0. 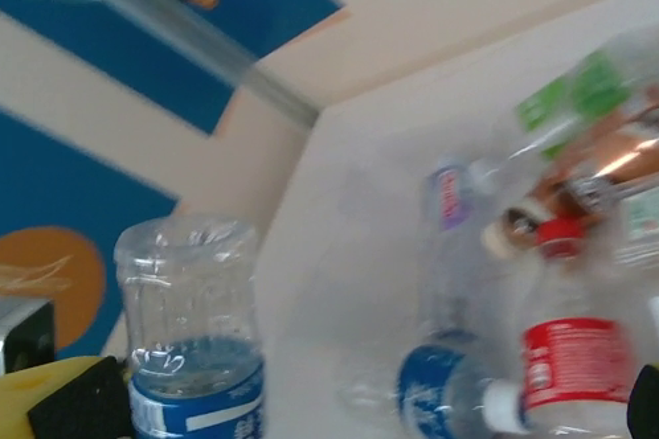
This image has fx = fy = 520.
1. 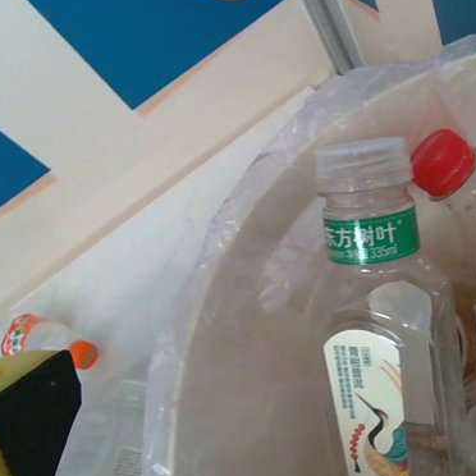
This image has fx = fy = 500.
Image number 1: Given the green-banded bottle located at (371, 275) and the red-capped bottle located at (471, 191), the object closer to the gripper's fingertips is the green-banded bottle.
